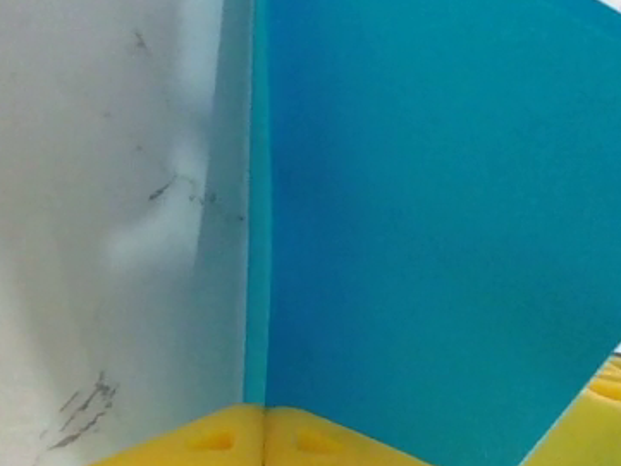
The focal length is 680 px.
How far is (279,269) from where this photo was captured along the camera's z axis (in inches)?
4.73

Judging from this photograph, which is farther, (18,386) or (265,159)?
(265,159)

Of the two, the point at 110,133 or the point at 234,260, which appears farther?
the point at 234,260

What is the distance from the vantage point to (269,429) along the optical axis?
0.268ft

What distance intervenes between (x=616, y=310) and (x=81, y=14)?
0.088 metres

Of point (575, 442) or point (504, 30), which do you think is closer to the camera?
point (504, 30)

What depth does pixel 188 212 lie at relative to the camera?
4.39 inches

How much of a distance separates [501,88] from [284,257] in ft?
0.148

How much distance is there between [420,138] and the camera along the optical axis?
108mm

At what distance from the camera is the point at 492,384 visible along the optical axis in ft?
0.365

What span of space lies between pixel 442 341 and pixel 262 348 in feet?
0.108

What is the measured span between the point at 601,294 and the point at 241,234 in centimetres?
6.0

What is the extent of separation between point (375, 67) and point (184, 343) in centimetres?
5.7

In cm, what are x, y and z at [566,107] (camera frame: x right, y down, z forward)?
(3.7, -1.8, 10.0)

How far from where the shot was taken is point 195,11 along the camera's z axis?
10.3 centimetres

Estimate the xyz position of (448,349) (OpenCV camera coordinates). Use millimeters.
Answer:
(22, 19, 112)

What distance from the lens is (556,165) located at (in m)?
0.102

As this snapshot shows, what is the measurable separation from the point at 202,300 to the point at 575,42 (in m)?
0.072

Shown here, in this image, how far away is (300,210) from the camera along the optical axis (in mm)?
117

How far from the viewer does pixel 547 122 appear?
0.332 feet

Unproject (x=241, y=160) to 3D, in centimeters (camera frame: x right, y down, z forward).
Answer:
(-1.2, -1.3, 12.0)
